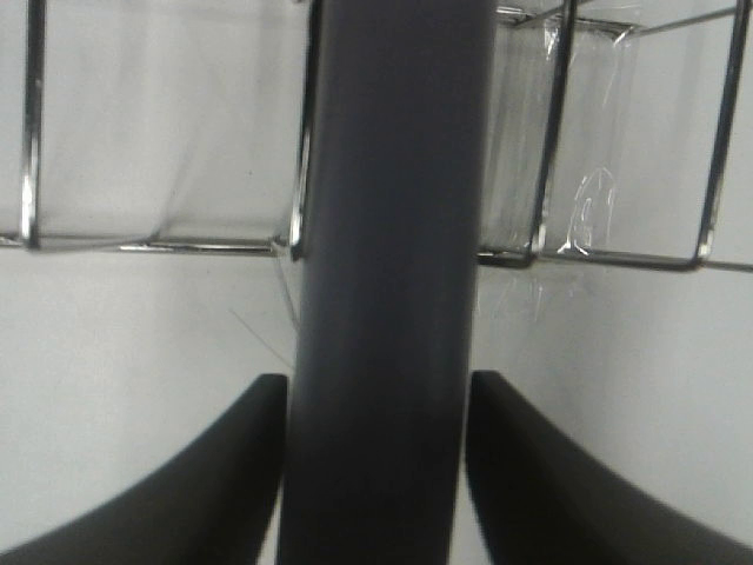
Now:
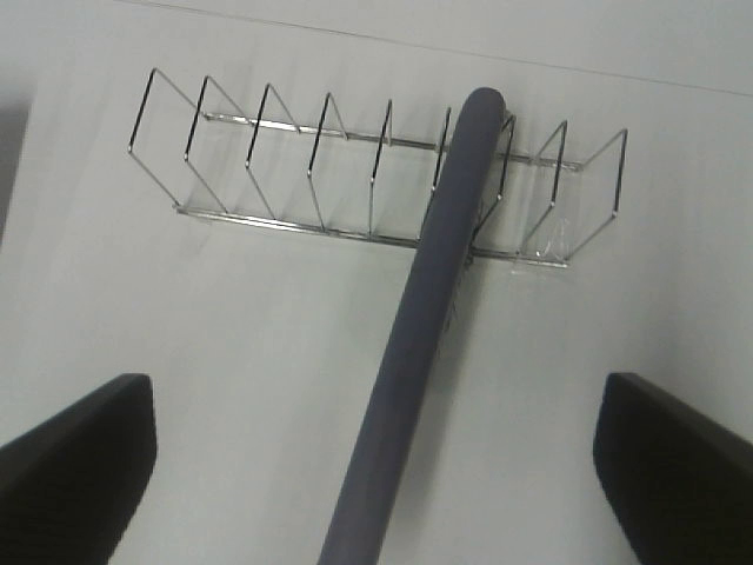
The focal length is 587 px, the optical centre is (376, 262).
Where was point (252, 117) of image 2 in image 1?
out of view
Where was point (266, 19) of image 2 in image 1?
out of view
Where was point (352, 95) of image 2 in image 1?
out of view
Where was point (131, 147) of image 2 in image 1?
out of view
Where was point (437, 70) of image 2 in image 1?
out of view
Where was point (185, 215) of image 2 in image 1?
out of view
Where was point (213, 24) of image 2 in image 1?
out of view
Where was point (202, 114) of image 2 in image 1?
out of view
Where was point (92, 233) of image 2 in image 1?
out of view
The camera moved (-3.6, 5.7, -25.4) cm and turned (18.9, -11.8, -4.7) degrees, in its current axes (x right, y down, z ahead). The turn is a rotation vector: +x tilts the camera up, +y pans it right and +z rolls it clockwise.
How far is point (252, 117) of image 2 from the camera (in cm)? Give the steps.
Match in image 1: out of view, so can't triangulate
Depth by eye ≈ 46.2 cm
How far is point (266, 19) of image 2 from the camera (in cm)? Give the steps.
Match in image 1: out of view, so can't triangulate
Depth by eye ≈ 47.8 cm
